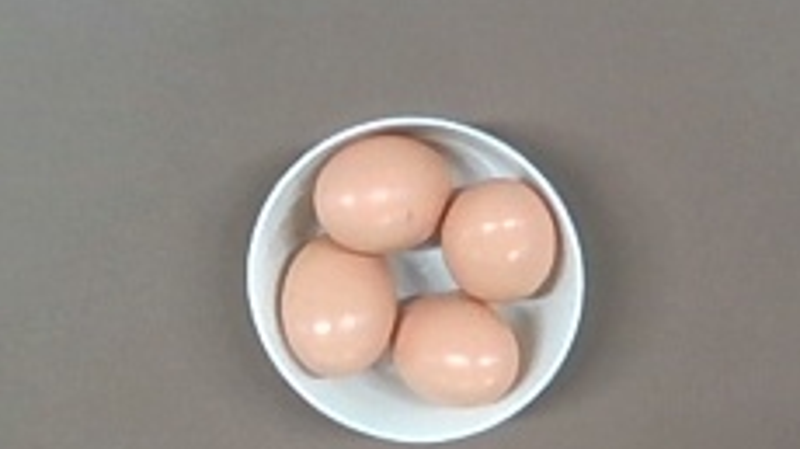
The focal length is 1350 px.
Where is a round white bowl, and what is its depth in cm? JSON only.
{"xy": [370, 398], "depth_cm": 49.9}
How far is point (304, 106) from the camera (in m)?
0.51
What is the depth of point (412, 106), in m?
0.51
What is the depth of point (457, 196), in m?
0.49
